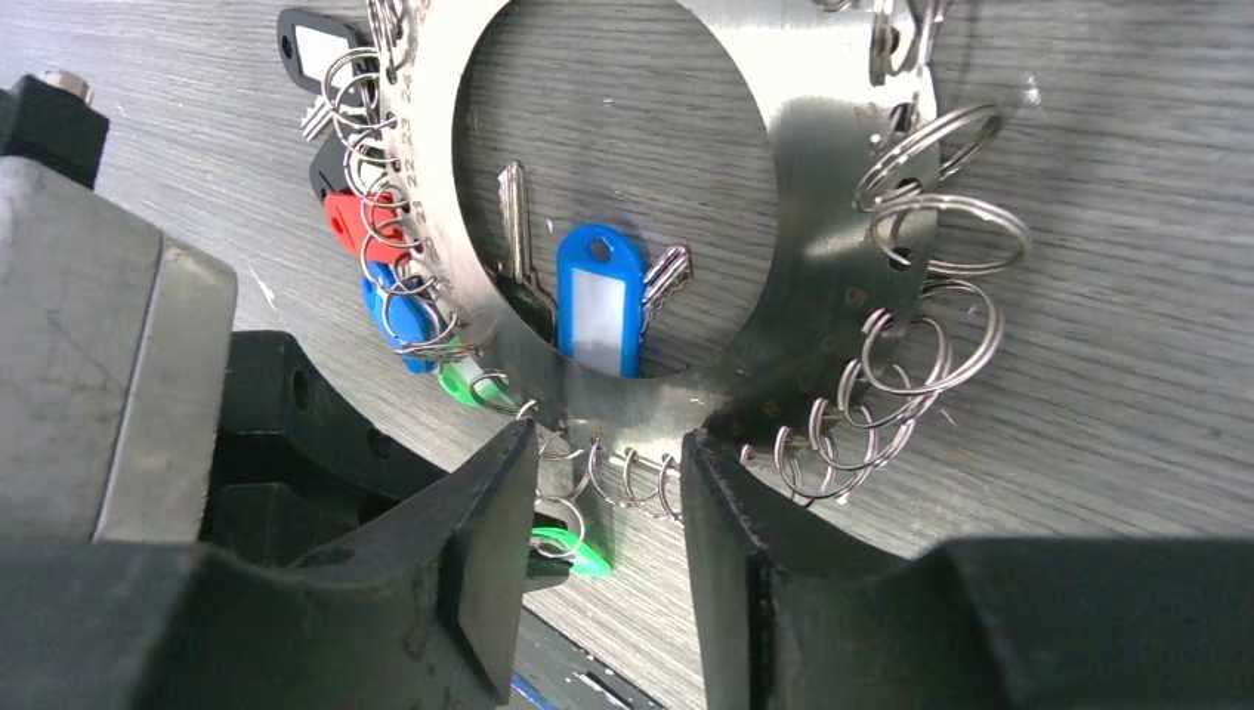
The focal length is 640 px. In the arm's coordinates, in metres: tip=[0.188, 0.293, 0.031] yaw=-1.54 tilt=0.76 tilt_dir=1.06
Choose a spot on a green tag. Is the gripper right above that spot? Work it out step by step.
Green tag: at (589, 562)
Going straight down, the gripper lands at: (642, 414)
Gap right in the image ≈ -0.021 m
Gap up in the image ≈ -0.067 m
Image right, in the arm's axes = (cos(yaw), sin(yaw)) = (cos(-1.54), sin(-1.54)) = (0.031, -1.000)
Image up, in the arm's axes = (-sin(yaw), cos(yaw)) = (1.000, 0.031)
Move = gap right * image right + gap up * image up = -0.021 * (0.031, -1.000) + (-0.067) * (1.000, 0.031) = (-0.068, 0.019) m
Goal = tip + move = (0.188, 0.293) + (-0.068, 0.019) = (0.120, 0.312) m
Length of the move = sqrt((-0.068)^2 + 0.019^2) = 0.071 m
Lined up (within 0.02 m)? 0.071 >= 0.02, so no
